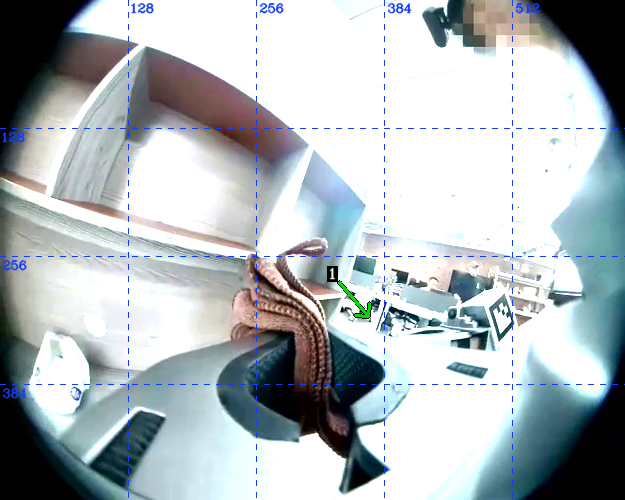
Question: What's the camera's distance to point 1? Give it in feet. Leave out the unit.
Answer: 10

